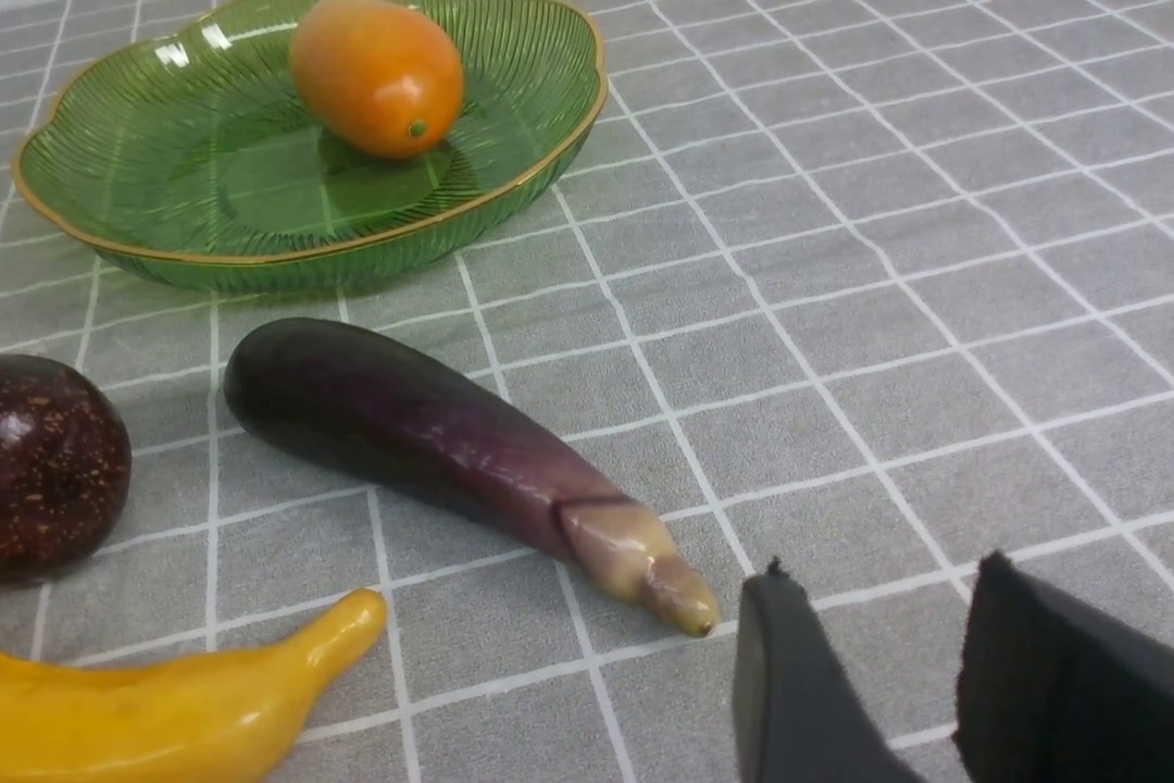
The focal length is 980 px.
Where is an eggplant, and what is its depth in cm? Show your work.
Position in the image: (340, 395)
Edge pixels: (462, 516), (512, 405)
Size in the image = sqrt((512 - 462)**2 + (516 - 405)**2) = 122 px
Physical size ~ 3.4 cm
Distance = focal length * physical size / size in the image = 980 * 3.4 / 122 = 27.3 cm
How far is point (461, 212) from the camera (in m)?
0.341
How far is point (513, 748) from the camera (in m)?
0.233
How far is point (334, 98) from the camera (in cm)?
41.2
